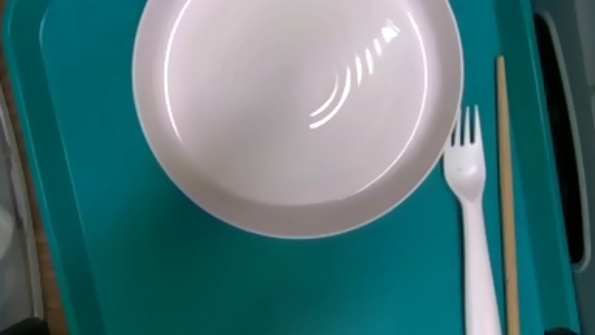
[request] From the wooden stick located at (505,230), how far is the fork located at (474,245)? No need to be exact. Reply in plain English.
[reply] ~24mm
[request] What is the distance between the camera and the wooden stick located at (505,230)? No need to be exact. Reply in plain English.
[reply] 308mm, roughly.
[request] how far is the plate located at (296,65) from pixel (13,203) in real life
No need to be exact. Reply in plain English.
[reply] 188mm
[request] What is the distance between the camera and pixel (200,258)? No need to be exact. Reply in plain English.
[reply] Close to 311mm.
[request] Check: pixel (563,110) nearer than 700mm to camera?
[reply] Yep
